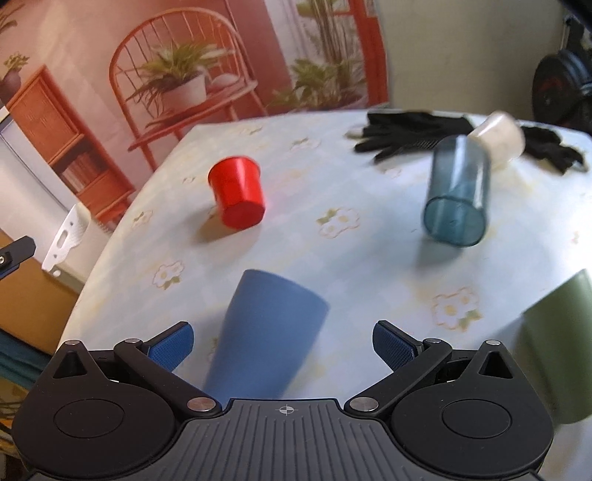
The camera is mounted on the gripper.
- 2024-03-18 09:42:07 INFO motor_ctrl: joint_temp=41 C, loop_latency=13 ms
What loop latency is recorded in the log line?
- 13 ms
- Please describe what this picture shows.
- The picture shows a black gripper above a table with a pale floral covering, on which several cups of different colours and a pair of dark gloves rest, with a backdrop of a chair and potted plants behind.
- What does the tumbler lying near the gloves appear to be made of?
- It appears to be made of a transparent material such as glass or clear plastic.
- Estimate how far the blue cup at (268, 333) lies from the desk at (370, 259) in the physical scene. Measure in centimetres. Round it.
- Roughly 13 cm.
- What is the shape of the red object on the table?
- A slightly tapered cylinder.
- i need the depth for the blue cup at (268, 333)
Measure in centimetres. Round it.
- It's 17 cm away.
